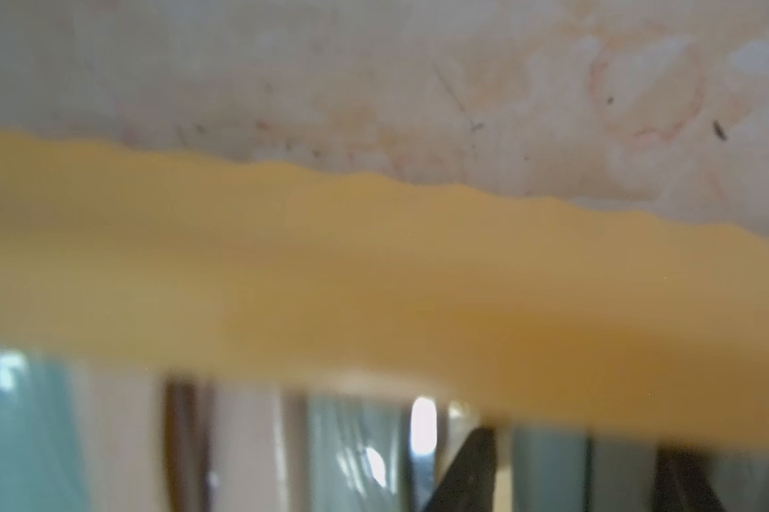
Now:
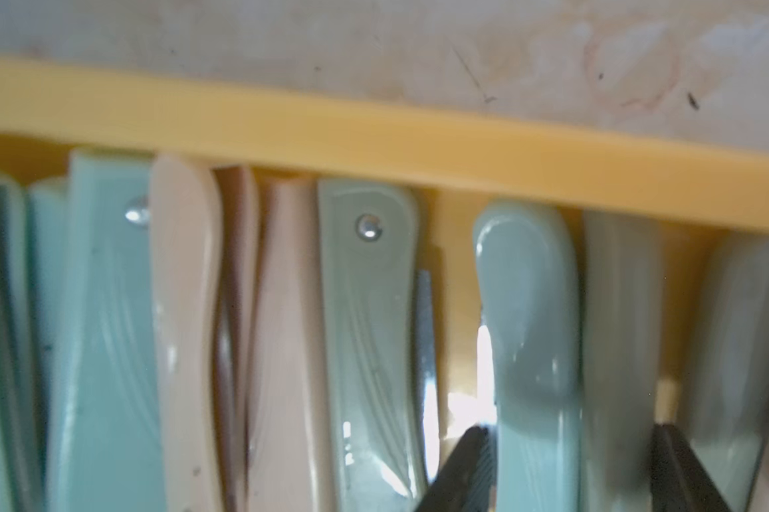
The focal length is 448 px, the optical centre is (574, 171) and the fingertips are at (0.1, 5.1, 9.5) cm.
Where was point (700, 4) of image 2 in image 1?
[730, 16]
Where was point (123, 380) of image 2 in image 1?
[40, 454]
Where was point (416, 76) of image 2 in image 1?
[388, 98]
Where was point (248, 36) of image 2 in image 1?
[181, 49]
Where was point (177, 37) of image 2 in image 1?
[94, 51]
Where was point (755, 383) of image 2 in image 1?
out of view
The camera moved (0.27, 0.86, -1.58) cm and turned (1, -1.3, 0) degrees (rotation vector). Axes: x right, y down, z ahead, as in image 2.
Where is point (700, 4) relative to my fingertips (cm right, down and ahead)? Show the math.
Same point in image 1: (730, 16)
Lens distortion: small
With the camera's turn undone = (730, 16) rotated by (-1, 1.3, 0) degrees = (741, 23)
Disparity in x = 741 - 700 = 41 px
Pixels from centre = 741 - 574 = 167 px
Depth = (focal length * move right - pixels from centre * move ahead) / disparity = (448 * 0.27 - 167 * (-1.58)) / 41 = (120.96 - (-263.86)) / 41 = 384.82 / 41 = 9.4 cm
Right of the camera: about 2.6 cm
Down from the camera: about -3.3 cm
Offset = (right, down, depth) - fingertips = (2.6, -3.3, 9.4) - (0.1, 5.1, 9.5) = (2.5, -8.4, -0.1) cm
Would closing now pinch that exact spot? no
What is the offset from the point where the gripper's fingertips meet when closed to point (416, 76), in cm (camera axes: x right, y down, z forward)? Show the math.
Same point in image 1: (388, 98)
Lens distortion: small, but non-square pixels can throw off triangulation
Estimated depth: about 10.0 cm
Right of the camera = (x - centre x) * depth / focal length = (416 - 574) * 10.0 / 448 = -3.5 cm
Down from the camera = (y - centre y) * depth / focal length = (76 - 171) * 10.0 / 448 = -2.1 cm
Offset = (right, down, depth) - fingertips = (-3.5, -2.1, 10.0) - (0.1, 5.1, 9.5) = (-3.6, -7.2, 0.5) cm
Would closing now pinch that exact spot? no
